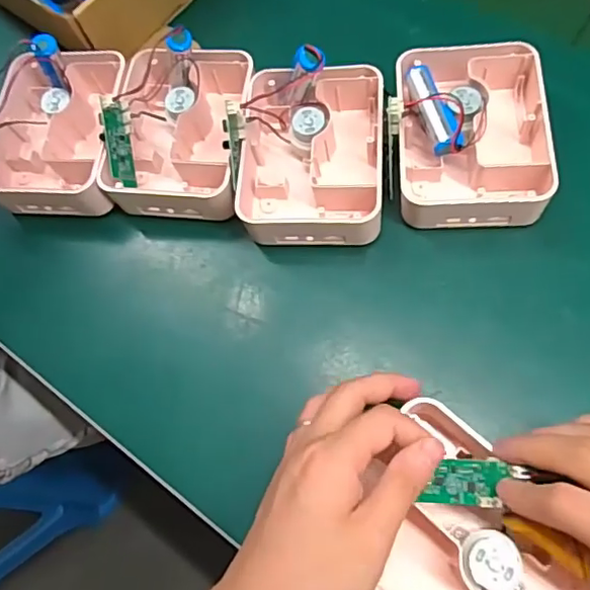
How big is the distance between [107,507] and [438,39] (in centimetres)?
93.3

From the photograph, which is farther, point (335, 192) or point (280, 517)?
point (335, 192)

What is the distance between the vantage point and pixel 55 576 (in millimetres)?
1059

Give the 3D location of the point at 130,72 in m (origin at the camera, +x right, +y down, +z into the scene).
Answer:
(-0.129, -0.174, 0.437)

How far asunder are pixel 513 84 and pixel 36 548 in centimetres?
101.6

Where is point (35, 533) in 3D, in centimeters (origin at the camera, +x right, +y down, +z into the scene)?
(-42.7, 39.0, 97.1)

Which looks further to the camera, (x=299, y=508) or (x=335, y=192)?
(x=335, y=192)

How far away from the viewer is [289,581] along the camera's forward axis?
0.264 metres

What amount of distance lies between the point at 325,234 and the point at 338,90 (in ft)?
0.362

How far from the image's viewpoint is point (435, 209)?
38.5 cm

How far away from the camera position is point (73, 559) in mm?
1068

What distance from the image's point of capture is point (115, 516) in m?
1.069

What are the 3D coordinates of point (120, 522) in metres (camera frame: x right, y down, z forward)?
(-0.321, 0.416, 1.083)

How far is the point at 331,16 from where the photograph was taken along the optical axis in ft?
1.584

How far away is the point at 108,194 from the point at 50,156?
0.187 ft

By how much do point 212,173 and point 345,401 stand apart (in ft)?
0.695

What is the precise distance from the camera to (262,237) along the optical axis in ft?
1.328

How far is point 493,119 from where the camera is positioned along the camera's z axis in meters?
0.426

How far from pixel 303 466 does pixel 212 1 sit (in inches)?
16.44

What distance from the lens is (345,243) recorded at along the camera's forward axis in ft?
1.313
